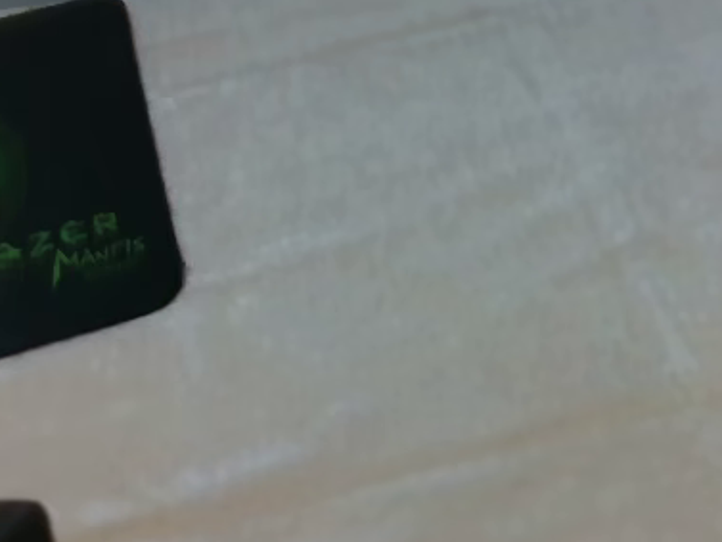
Measured in 3D, the distance from pixel x=25, y=410 to pixel x=644, y=495 is 244 millimeters.
From where the picture was taken, pixel x=60, y=263 is about 526 millimeters away.
In terms of distance to the camera, between pixel x=571, y=458 and pixel x=209, y=64 the larger belongs to pixel x=209, y=64.
Pixel x=644, y=495 lies at roughly 394 millimeters from the camera.
Straight-line distance, pixel x=571, y=458 to pixel x=205, y=470: 136 millimeters.
